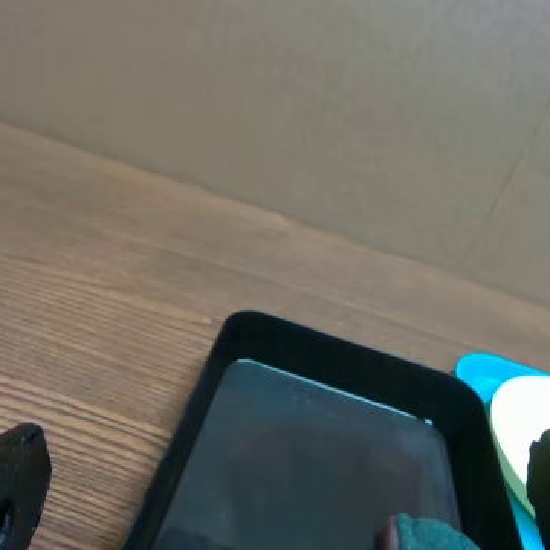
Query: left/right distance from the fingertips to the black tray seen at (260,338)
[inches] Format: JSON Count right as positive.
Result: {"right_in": -0.8}
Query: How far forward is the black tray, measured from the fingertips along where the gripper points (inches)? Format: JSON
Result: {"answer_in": 9.1}
